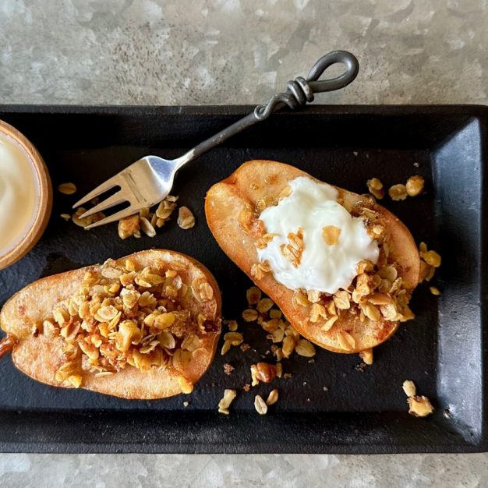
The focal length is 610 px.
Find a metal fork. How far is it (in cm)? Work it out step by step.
Location: (162, 172)
Endpoints: (81, 217), (356, 60)
Span in pixels = sqrt((356 - 81)**2 + (217 - 60)**2) = 317 px
Real span ~ 15.1 cm
Distance = focal length * real span / span in pixels = 610 * 15.1 / 317 = 29.1 cm
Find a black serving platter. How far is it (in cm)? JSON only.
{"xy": [171, 426], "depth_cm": 28.7}
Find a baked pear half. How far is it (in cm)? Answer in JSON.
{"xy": [116, 326], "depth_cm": 26.1}
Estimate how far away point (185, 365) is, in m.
0.280
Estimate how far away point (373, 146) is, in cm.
29.8
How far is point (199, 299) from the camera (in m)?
0.279
